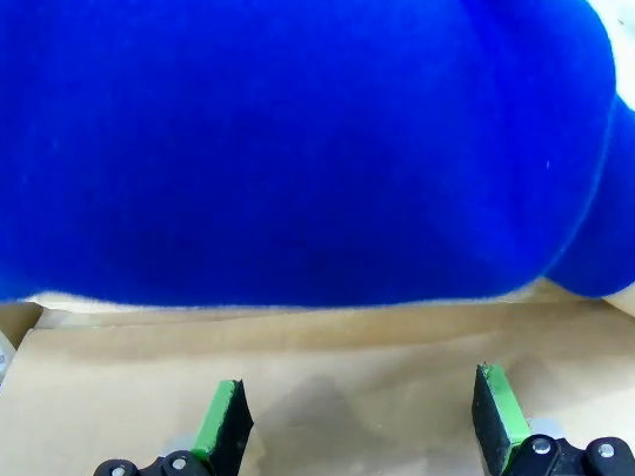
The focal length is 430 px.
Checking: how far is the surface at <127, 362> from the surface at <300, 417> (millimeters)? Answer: approximately 168 mm
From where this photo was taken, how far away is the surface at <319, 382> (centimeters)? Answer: approximately 28.8 cm
